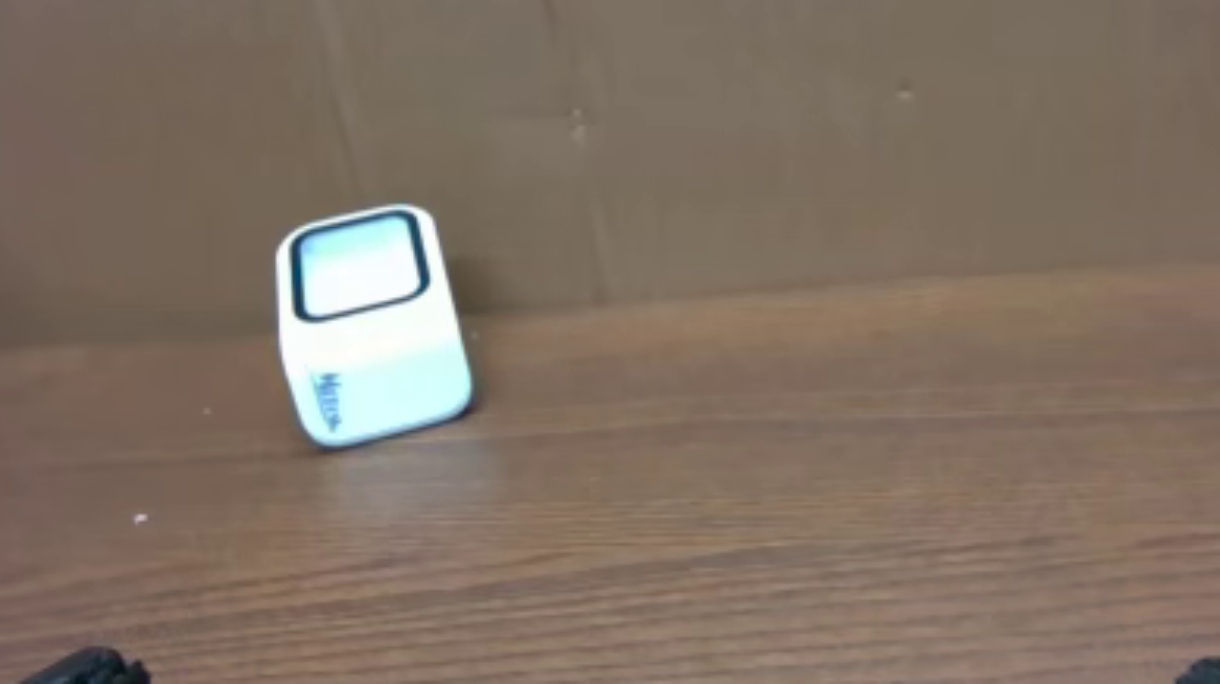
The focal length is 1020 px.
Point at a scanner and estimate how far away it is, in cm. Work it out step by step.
Position in the image: (368, 324)
Edge pixels: (280, 346), (454, 305)
Size in the image = √((454 - 280)² + (346 - 305)²) = 179 px
Real size ≈ 8.9 cm
Distance from the camera = focal length · real size / size in the image = 1020 · 8.9 / 179 = 50.7 cm
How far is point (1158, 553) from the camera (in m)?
0.370
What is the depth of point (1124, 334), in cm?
52.2
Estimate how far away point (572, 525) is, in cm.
44.0
